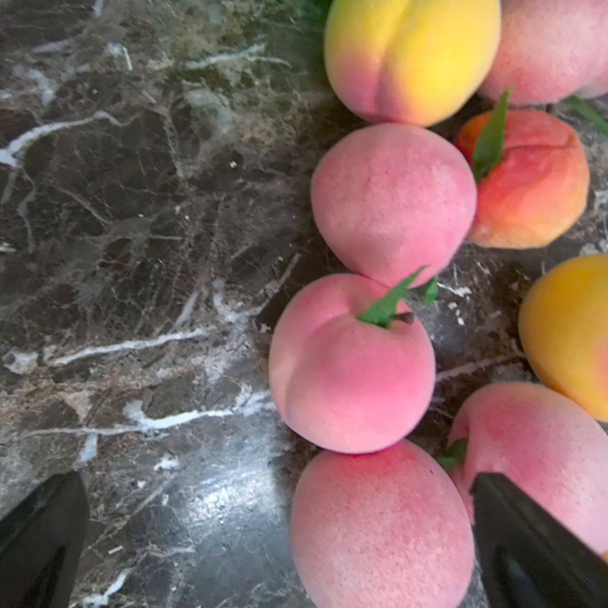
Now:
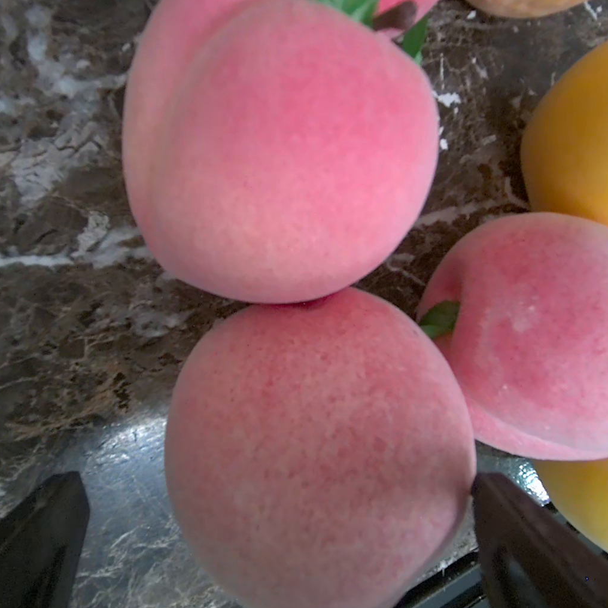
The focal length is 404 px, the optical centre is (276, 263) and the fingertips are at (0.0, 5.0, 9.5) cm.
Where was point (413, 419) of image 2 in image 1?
[426, 526]
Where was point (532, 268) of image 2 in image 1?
[504, 432]
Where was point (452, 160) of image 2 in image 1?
[468, 331]
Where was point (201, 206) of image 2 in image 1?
[314, 417]
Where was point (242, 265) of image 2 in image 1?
[333, 441]
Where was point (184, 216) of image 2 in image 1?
[305, 418]
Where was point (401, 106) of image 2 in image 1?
[408, 368]
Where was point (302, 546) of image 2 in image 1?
[368, 590]
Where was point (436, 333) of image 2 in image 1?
[453, 463]
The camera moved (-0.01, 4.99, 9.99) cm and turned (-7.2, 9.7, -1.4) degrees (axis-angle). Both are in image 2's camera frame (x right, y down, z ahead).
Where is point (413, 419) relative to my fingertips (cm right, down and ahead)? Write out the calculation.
Match in image 1: (426, 526)
Lens distortion: small
Corrected for the turn = (426, 526) rotated by (7.2, -9.7, 1.4) degrees = (340, 452)
Parallax in x = 340 - 413 = -73 px
Pixels from centre = 340 - 276 = 64 px
Depth = (focal length * move right - pixels from centre * move ahead) / parallax = (404 * (-0.01) - 64 * 9.99) / (-73) = (-4.04 - 639.36) / (-73) = -643.4 / (-73) = 8.8 cm
Right of the camera: about 3.0 cm
Down from the camera: about 3.2 cm
From the fingertips = (right, down, depth) - fingertips = (3.0, 3.2, 8.8) - (0.0, 5.0, 9.5) = (3.0, -1.8, -0.7) cm
If I closed now, would that point be between the fingertips? no
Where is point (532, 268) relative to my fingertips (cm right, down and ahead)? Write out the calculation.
Match in image 1: (504, 432)
Lens distortion: small
Corrected for the turn = (504, 432) rotated by (7.2, -9.7, 1.4) degrees = (411, 369)
Parallax in x = 411 - 532 = -121 px
Pixels from centre = 411 - 276 = 135 px
Depth = (focal length * move right - pixels from centre * move ahead) / parallax = (404 * (-0.01) - 135 * 9.99) / (-121) = (-4.04 - 1348.65) / (-121) = -1352.69 / (-121) = 11.2 cm
Right of the camera = (x - centre x) * depth / focal length = (532 - 276) * 11.2 / 404 = 7.1 cm
Down from the camera = (y - centre y) * depth / focal length = (268 - 263) * 11.2 / 404 = 0.1 cm
From the fingertips = (right, down, depth) - fingertips = (7.1, 0.1, 11.2) - (0.0, 5.0, 9.5) = (7.1, -4.9, 1.7) cm
If I closed now, would that point be between the fingertips? no
